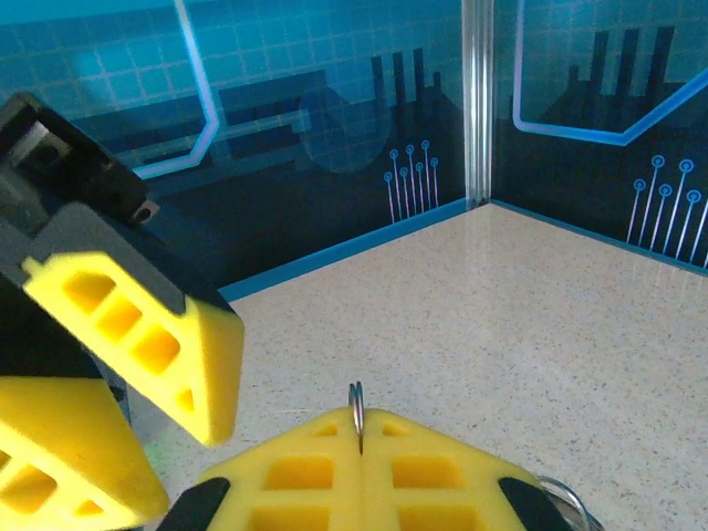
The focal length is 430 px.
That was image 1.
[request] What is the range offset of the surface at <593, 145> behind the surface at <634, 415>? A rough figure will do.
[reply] ~0.29 m
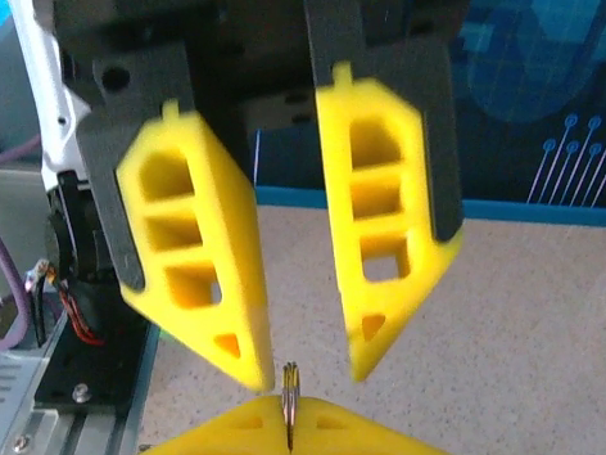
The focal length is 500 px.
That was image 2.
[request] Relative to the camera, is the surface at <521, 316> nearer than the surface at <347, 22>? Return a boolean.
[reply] False
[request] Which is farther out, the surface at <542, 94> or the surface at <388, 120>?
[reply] The surface at <542, 94>
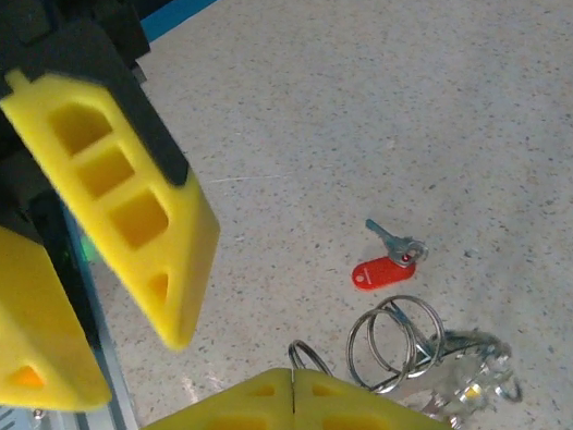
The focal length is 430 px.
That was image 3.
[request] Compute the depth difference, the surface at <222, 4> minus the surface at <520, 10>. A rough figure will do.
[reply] ~0.14 m
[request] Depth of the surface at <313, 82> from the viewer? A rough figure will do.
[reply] ~0.44 m
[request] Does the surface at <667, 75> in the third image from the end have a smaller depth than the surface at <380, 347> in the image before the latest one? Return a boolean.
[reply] False
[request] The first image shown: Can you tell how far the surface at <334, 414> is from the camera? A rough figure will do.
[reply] ~0.09 m
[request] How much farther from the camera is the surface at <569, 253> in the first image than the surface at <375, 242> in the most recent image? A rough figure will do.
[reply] 0.32 m
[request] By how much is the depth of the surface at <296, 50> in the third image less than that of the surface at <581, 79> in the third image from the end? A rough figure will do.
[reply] 0.19 m
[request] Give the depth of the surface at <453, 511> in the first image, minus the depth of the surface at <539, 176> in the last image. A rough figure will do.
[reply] -0.27 m
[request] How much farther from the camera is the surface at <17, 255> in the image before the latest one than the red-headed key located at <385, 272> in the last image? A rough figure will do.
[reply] 0.20 m
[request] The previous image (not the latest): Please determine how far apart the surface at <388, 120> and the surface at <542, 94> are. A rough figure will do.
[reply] ~0.71 m
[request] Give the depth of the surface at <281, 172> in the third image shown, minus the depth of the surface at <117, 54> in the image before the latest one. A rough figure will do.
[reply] 0.29 m
